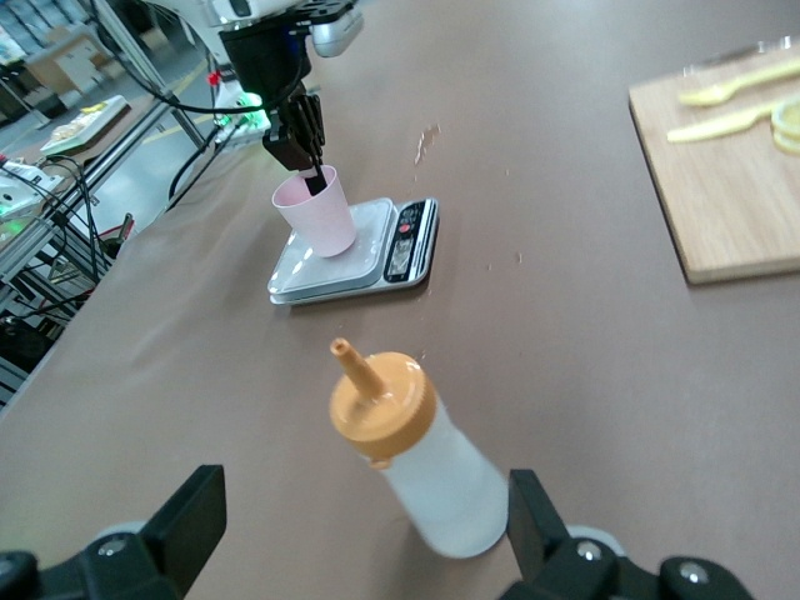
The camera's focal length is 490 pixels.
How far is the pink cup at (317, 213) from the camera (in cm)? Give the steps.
Real span ≈ 6.6 cm
Edges: (290, 224), (346, 203)
Apparent span = √((346 − 290)² + (224 − 203)²) = 60 px
Depth = focal length × real span / apparent span = 490 × 6.6 / 60 = 53.9 cm
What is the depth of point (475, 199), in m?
0.60
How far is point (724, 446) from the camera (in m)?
0.32
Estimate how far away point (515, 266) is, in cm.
49.8
